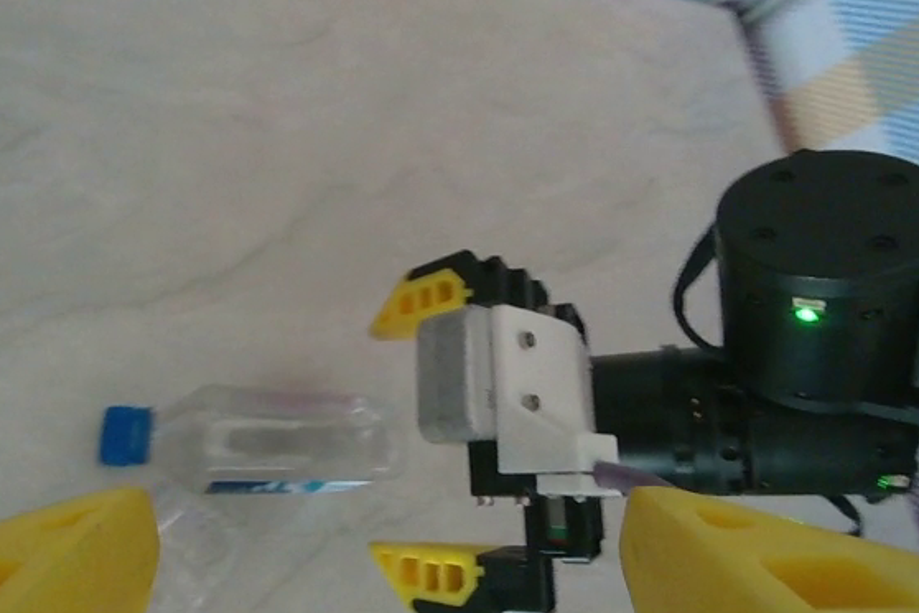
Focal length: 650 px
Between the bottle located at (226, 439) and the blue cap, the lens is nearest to the blue cap.
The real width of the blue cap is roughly 2 centimeters.
